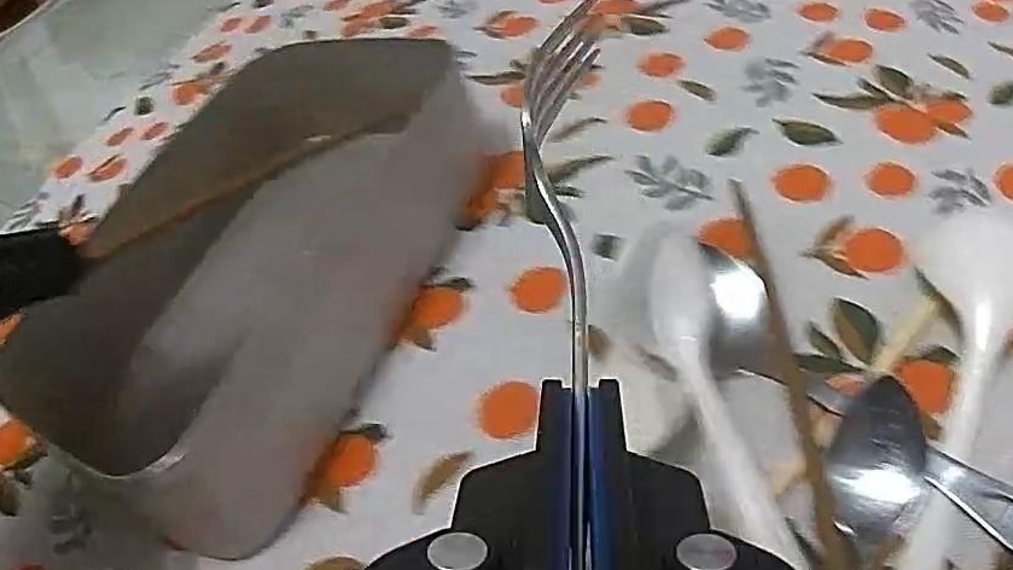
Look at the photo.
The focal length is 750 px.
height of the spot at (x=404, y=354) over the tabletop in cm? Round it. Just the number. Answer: 0
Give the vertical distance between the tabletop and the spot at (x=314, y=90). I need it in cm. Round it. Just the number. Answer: 3
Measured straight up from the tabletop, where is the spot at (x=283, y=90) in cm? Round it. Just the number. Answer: 3
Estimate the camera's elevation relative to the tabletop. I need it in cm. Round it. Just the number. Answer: 19
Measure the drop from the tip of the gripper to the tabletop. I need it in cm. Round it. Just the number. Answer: 8
